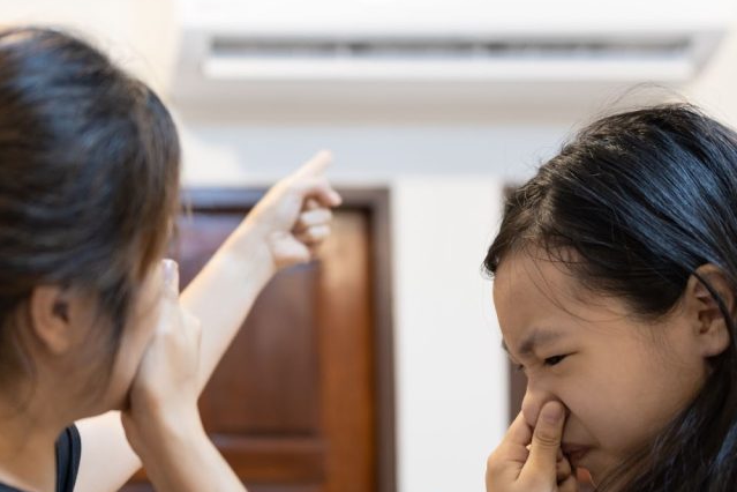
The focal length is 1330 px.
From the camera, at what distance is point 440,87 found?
125 inches

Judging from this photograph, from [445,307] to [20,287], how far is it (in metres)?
2.56

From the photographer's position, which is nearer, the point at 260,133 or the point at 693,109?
the point at 693,109

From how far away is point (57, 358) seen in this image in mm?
942

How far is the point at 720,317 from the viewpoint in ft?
3.84

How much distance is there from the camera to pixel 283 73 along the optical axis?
3101mm

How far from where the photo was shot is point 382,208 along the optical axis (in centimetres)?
344

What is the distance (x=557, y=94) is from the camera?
327cm

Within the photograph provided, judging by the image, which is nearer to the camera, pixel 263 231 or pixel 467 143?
pixel 263 231

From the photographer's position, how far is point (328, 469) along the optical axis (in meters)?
3.44

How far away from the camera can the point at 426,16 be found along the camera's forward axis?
9.79ft

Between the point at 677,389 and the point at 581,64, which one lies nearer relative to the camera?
the point at 677,389

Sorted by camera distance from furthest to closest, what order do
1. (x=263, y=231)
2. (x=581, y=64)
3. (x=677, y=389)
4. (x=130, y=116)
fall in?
(x=581, y=64)
(x=263, y=231)
(x=677, y=389)
(x=130, y=116)

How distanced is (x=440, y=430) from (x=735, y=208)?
2.25 metres

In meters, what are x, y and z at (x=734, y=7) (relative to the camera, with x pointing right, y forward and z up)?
(0.83, 3.02, 0.54)

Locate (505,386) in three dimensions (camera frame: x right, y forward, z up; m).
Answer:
(0.35, 3.39, -0.35)

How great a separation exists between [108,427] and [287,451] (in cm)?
216

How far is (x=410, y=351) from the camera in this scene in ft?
11.1

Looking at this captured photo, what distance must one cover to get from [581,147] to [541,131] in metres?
2.20

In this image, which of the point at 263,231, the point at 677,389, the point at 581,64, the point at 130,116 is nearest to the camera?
the point at 130,116

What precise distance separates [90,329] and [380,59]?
7.33 feet

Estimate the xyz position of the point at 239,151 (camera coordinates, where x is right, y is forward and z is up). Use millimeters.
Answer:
(-329, 3376, 239)

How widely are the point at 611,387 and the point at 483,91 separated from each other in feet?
6.89
